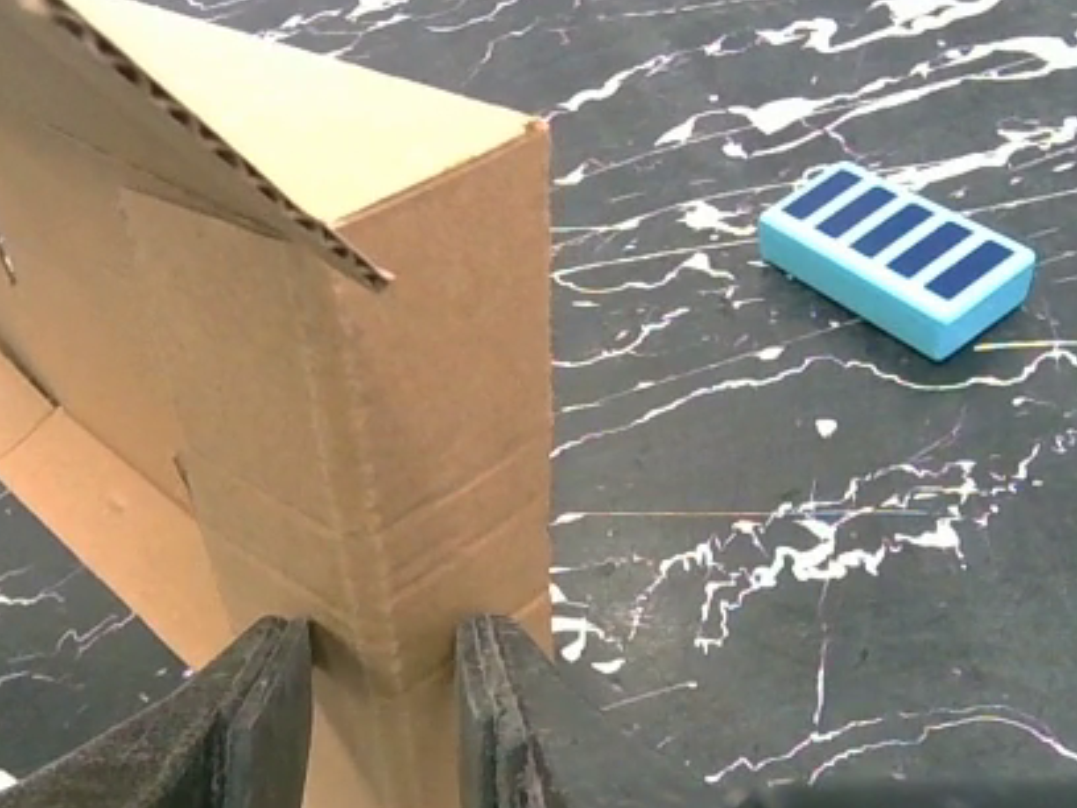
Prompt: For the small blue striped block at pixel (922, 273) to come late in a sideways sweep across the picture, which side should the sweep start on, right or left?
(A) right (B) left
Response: B

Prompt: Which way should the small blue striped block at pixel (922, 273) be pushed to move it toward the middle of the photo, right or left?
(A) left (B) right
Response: A

